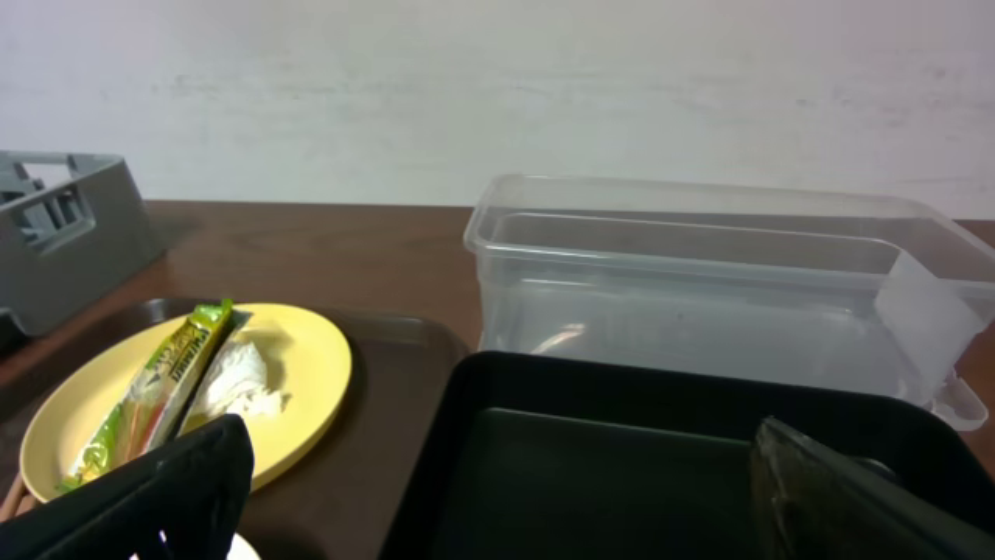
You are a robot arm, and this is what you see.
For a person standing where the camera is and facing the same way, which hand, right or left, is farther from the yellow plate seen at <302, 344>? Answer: Right.
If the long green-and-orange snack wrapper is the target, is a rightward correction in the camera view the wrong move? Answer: Yes.
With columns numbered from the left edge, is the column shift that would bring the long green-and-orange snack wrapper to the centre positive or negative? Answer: Positive.
